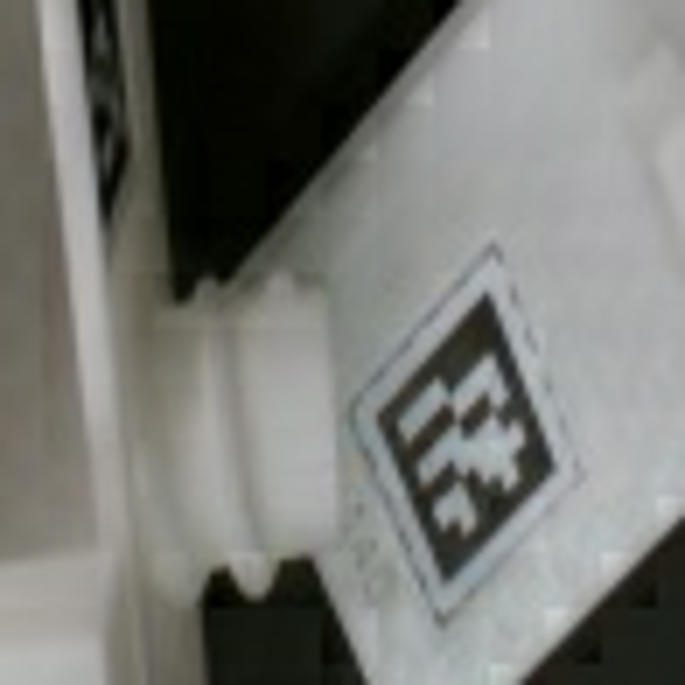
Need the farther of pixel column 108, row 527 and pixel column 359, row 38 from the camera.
Pixel column 359, row 38
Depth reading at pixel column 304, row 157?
16.9 centimetres
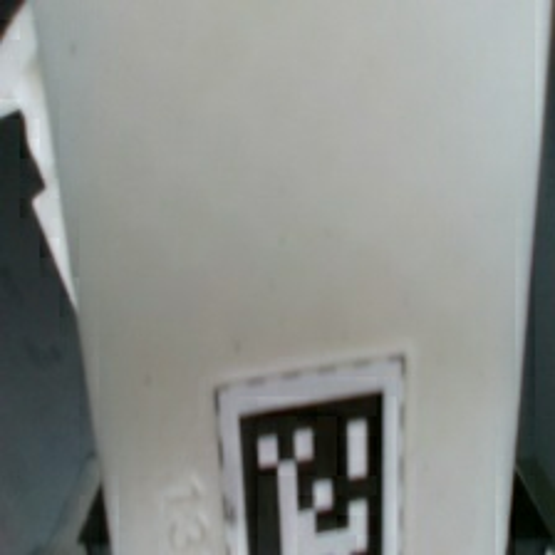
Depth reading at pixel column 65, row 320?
22.2 centimetres
